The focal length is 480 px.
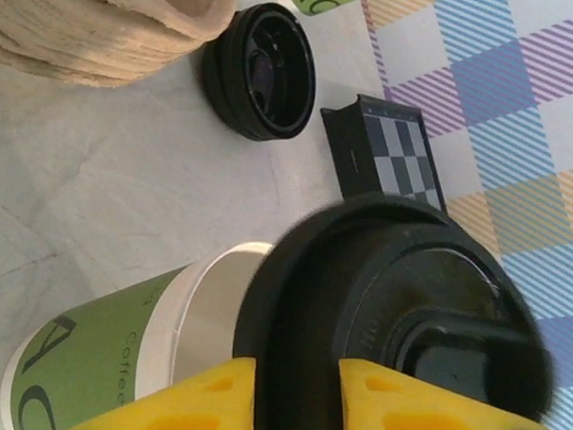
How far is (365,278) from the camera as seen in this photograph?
3.90 inches

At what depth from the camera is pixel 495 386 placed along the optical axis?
4.81 inches

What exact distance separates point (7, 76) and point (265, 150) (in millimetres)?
187

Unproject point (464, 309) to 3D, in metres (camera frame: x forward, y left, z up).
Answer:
(0.124, -0.046, -0.024)

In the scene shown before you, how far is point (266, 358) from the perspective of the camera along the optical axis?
0.095 metres

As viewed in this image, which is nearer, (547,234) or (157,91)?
(157,91)

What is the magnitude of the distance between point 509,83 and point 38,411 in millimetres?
619

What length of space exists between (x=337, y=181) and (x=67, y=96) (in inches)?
10.54

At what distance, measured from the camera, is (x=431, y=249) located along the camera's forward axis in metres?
0.118

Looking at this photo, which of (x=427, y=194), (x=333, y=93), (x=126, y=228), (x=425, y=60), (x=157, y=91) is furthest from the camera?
(x=425, y=60)

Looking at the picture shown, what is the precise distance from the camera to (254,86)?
1.061 feet

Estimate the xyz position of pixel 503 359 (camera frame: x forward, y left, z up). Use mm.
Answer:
(122, -55, -37)

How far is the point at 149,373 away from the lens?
0.385 ft

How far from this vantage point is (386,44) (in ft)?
2.243

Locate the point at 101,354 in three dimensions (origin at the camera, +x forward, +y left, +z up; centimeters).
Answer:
(13.8, 5.3, -4.0)

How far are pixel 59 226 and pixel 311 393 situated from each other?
0.560ft

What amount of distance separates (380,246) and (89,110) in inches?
7.64

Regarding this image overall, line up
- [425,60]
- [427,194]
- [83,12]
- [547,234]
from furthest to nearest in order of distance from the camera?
[425,60] → [547,234] → [427,194] → [83,12]

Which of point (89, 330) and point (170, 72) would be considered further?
point (170, 72)

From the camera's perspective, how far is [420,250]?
11.6cm

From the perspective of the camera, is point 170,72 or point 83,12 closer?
point 83,12

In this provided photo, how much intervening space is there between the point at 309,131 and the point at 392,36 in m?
0.334

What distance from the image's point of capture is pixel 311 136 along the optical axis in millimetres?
433
